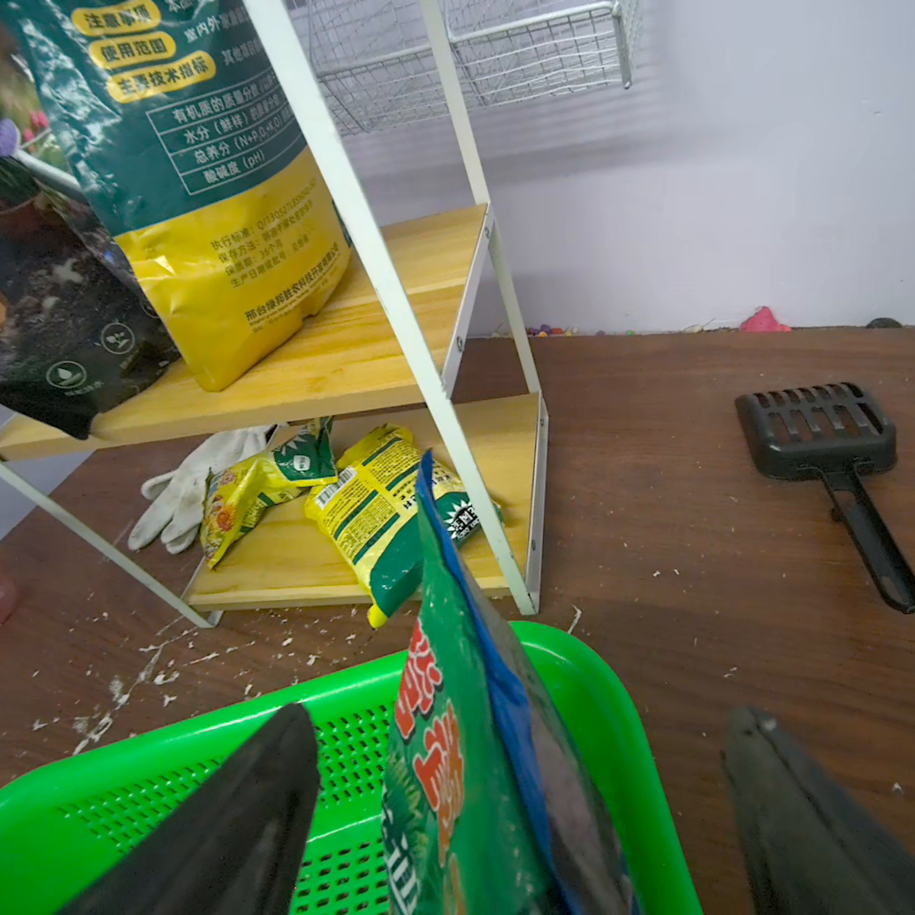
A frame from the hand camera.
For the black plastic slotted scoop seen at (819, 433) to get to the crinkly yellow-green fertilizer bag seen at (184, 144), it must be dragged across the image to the left.
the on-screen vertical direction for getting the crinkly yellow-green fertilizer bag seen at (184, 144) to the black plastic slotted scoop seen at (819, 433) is down
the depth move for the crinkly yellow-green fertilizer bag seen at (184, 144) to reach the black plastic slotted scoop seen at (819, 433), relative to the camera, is farther
